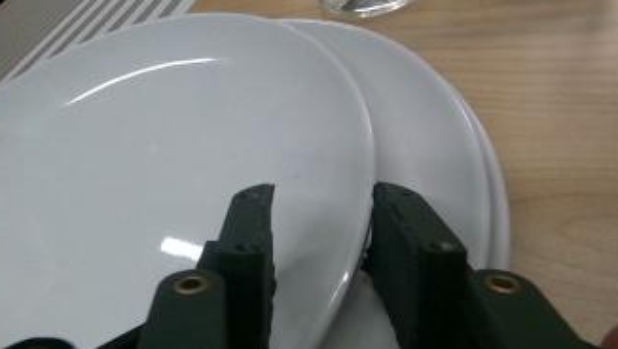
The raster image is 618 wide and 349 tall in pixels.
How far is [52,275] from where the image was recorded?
0.487ft

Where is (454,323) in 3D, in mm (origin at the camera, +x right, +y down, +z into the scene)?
(25, 26, 72)

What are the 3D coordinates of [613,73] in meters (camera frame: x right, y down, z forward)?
(0.103, -0.034, 0.146)

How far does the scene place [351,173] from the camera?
0.109 meters

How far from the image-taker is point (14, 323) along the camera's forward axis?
132mm

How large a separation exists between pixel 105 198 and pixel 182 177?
0.036m

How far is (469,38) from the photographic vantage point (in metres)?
0.180

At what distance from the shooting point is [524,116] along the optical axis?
146 millimetres

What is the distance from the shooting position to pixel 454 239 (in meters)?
0.072

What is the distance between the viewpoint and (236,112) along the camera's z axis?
0.564ft

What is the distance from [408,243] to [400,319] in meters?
0.015

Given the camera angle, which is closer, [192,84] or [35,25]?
[192,84]

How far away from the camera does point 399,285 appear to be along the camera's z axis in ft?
0.256

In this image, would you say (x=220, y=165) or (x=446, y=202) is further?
(x=220, y=165)

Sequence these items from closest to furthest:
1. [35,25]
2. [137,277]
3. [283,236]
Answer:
[283,236] < [137,277] < [35,25]

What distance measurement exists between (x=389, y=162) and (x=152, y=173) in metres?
0.104

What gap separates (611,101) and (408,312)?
0.375ft
